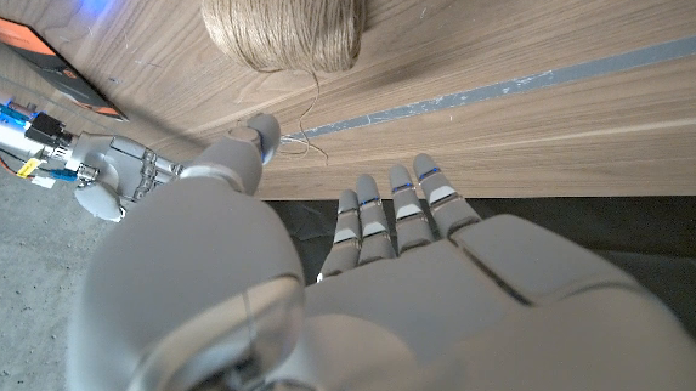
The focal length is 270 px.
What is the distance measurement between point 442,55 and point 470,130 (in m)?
0.12

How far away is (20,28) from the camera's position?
1.076 ft

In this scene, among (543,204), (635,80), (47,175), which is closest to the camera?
(635,80)

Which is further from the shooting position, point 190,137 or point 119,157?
point 190,137

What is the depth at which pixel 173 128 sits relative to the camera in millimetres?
510

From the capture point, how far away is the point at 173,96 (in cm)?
40.7

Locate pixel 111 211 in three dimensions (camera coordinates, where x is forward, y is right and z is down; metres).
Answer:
(0.393, -0.362, 0.023)

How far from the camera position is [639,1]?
0.19 meters

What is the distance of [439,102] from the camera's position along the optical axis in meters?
0.31

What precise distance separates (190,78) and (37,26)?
190 millimetres

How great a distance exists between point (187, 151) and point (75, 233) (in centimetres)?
41.8

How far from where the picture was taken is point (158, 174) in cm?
45.7

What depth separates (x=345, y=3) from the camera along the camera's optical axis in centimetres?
17.2

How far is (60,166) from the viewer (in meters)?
0.37

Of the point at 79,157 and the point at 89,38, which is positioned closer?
the point at 89,38

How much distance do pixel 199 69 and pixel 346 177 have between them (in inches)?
12.15

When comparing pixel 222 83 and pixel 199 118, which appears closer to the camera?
pixel 222 83

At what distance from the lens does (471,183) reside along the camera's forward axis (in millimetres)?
467

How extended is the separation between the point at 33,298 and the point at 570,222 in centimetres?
114.6

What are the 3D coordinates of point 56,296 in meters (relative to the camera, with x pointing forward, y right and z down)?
(0.654, -0.753, 0.241)

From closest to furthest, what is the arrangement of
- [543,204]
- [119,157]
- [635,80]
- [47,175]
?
[635,80] < [47,175] < [119,157] < [543,204]

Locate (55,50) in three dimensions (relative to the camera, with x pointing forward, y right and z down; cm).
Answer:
(35.7, -41.0, -18.7)

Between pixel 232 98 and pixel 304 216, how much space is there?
0.41 m
